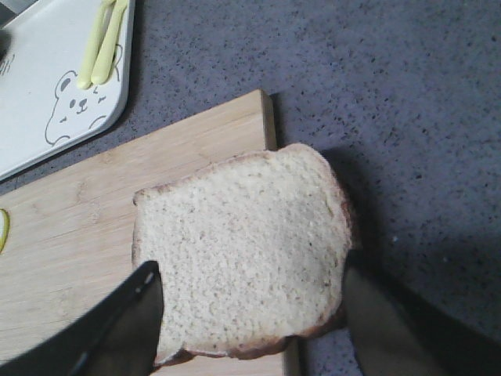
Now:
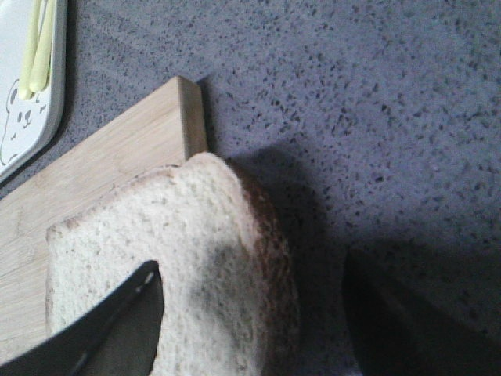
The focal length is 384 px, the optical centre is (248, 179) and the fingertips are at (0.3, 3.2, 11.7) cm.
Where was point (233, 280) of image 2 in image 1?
[321, 228]
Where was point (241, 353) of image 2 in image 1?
[327, 275]
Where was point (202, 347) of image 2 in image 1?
[294, 273]
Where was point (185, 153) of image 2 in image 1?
[266, 146]
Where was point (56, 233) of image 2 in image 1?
[145, 196]
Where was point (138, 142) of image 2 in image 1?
[219, 135]
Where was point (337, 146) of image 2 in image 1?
[387, 153]
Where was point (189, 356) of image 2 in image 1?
[282, 279]
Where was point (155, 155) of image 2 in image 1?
[236, 145]
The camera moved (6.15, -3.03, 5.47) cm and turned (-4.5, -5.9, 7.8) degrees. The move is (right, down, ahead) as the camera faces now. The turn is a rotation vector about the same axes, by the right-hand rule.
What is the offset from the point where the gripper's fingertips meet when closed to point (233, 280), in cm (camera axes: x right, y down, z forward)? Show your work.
In image 1: (321, 228)
Lens distortion: small
With the camera's turn undone = (321, 228) rotated by (4.5, 5.9, -7.8) degrees = (366, 185)
Disparity in x = 366 - 233 = 133 px
Pixels from centre = 366 - 248 = 118 px
Depth = (focal length × move right - pixels from centre × move ahead) / disparity = (384 × 6.15 - 118 × 5.47) / 133 = (2361.6 - 645.46) / 133 = 1716.14 / 133 = 12.9 cm
Right of the camera = (x - centre x) × depth / focal length = (233 - 248) × 12.9 / 384 = -0.5 cm
Down from the camera = (y - centre y) × depth / focal length = (280 - 179) × 12.9 / 384 = 3.4 cm
Offset = (right, down, depth) - fingertips = (-0.5, 3.4, 12.9) - (0.3, 3.2, 11.7) = (-0.8, 0.2, 1.2) cm
Would the fingertips close on that exact spot? maybe
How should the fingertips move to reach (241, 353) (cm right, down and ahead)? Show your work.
In image 1: (327, 275)
Lens distortion: small
With the camera's turn undone = (327, 275) rotated by (4.5, 5.9, -7.8) degrees = (378, 231)
Disparity in x = 378 - 241 = 137 px
Pixels from centre = 378 - 248 = 130 px
Depth = (focal length × move right - pixels from centre × move ahead) / disparity = (384 × 6.15 - 130 × 5.47) / 137 = (2361.6 - 711.1) / 137 = 1650.5 / 137 = 12.0 cm
Right of the camera = (x - centre x) × depth / focal length = (241 - 248) × 12.0 / 384 = -0.2 cm
Down from the camera = (y - centre y) × depth / focal length = (353 - 179) × 12.0 / 384 = 5.4 cm
Offset = (right, down, depth) - fingertips = (-0.2, 5.4, 12.0) - (0.3, 3.2, 11.7) = (-0.5, 2.2, 0.3) cm
Would the fingertips close on that exact spot? no
